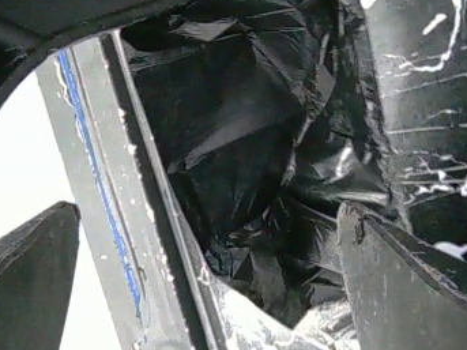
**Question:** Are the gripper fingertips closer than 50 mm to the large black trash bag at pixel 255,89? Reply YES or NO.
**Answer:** NO

